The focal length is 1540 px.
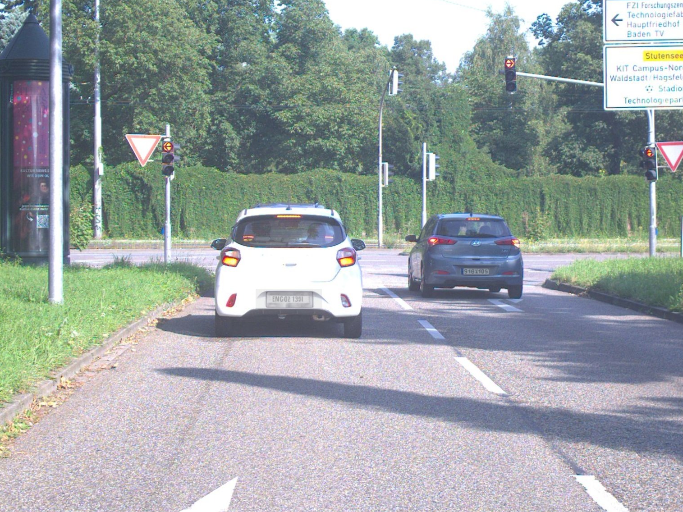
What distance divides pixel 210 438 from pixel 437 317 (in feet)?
37.9

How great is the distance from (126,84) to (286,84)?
9840 mm

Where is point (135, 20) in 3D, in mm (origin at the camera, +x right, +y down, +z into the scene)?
(-8879, -10094, 66684)

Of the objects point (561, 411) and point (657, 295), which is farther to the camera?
point (657, 295)

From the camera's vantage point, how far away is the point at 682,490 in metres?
8.38

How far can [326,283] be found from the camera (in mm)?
17235

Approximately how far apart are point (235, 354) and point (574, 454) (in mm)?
6816

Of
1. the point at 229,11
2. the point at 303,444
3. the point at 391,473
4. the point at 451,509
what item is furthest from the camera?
the point at 229,11

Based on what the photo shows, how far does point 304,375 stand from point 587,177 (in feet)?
194

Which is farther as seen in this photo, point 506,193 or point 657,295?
point 506,193

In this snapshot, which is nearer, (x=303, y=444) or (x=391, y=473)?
(x=391, y=473)

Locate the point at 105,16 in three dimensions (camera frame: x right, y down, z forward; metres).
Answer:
(-10.94, -11.04, 71.54)

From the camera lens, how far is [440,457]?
9.30 meters

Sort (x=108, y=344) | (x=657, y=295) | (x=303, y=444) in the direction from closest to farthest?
1. (x=303, y=444)
2. (x=108, y=344)
3. (x=657, y=295)

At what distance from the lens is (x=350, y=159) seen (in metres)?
72.5

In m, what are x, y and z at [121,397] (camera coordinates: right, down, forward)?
(-1.76, 1.12, 12.36)

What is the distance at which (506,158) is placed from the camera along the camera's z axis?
72802 millimetres

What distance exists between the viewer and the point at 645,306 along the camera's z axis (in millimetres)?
24023

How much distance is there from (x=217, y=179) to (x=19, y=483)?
60.6 meters

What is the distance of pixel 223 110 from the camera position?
229ft

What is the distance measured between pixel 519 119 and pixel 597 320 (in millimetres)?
58272

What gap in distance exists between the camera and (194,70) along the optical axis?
68.4 m

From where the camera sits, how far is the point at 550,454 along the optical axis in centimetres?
964
